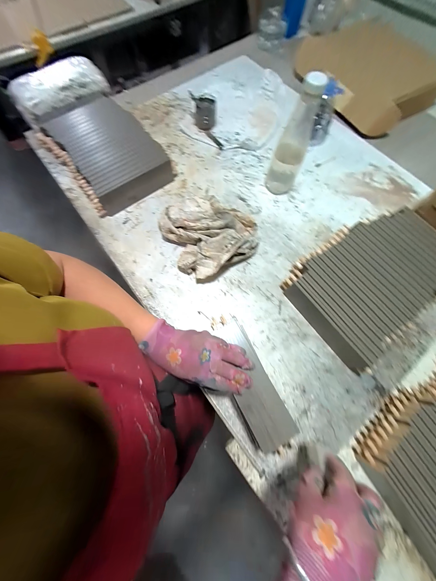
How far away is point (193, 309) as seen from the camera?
44.4cm

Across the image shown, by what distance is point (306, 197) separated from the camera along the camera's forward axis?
1.834ft

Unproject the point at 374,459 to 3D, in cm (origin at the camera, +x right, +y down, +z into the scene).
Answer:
(27.3, 29.7, 34.1)

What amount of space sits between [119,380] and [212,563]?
138.4 centimetres

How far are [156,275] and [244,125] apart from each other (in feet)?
2.004

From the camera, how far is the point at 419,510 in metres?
0.305

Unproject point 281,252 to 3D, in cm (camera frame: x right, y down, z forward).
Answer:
(15.9, -9.4, 50.4)

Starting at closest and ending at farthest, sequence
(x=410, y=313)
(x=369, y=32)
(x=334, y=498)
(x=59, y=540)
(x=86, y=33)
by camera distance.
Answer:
1. (x=59, y=540)
2. (x=334, y=498)
3. (x=410, y=313)
4. (x=369, y=32)
5. (x=86, y=33)

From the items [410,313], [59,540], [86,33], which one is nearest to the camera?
[59,540]

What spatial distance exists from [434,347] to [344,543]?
1.569 feet

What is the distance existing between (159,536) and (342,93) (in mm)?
1990

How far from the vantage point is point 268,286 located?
47.0cm

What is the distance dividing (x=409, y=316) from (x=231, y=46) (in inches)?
46.95

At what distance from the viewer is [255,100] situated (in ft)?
2.265

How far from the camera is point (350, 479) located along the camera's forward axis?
24.3cm

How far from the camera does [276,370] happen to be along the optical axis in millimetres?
407

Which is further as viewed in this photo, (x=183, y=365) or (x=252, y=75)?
(x=252, y=75)

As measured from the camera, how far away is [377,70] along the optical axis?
695mm

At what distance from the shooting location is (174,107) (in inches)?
28.61

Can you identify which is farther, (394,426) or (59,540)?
(394,426)

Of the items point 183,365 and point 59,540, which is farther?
point 183,365

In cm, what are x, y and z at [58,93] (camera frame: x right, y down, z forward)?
(-47.3, -58.2, 59.3)

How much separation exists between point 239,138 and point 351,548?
868 mm
